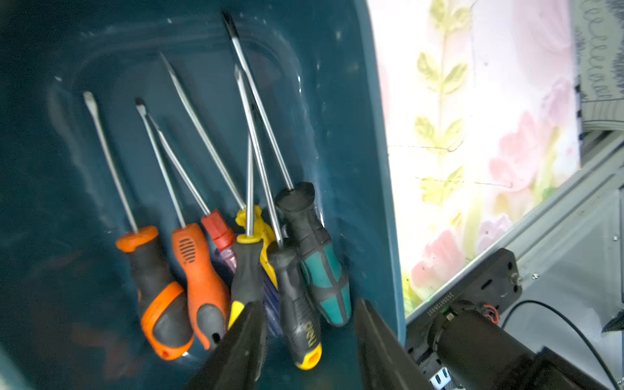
Question: How big a vertical shift, in the end effector's frame, aims the gripper at the screwdriver at (163,317)?
A. down by 33 millimeters
B. up by 33 millimeters
Answer: A

Question: How big a vertical shift, in the end effector's frame, aims the gripper at the teal storage box at (76,46)?
A. up by 99 millimeters
B. down by 99 millimeters
Answer: A

Question: How much more forward travel do the fingers need to be level with the teal storage box at (76,46)?
A. 29 millimeters
B. 62 millimeters
C. 13 millimeters
D. 133 millimeters
Answer: B

Question: Is the gripper going to be short of the screwdriver at (163,317) even after moving 50 millimeters in the direction it points?
A. Yes
B. No
Answer: B

Question: If I wanted my jaws lined up with the teal storage box at (76,46), how far would I slide sideways?
A. left by 113 millimeters
B. right by 113 millimeters
Answer: A

Question: Sideways distance, fingertips to the screwdriver at (163,317)?
A. right by 86 millimeters
B. left by 86 millimeters
Answer: B

